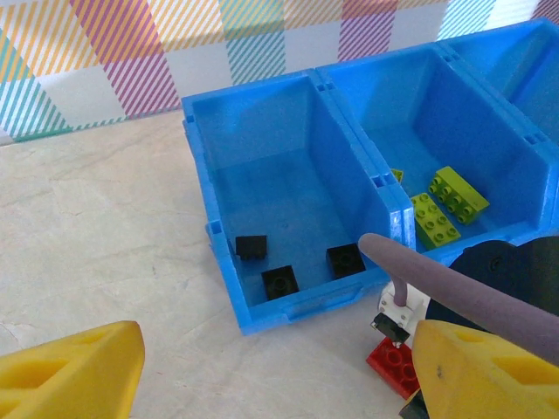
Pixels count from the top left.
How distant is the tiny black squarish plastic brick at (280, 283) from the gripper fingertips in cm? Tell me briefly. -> That's about 24.9 centimetres.
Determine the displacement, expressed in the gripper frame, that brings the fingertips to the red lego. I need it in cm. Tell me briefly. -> About 10.1 centimetres right, 17.7 centimetres down and 14.2 centimetres forward.
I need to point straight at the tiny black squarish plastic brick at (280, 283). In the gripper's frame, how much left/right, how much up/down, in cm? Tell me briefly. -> Move the gripper 0.6 centimetres right and 14.1 centimetres down.
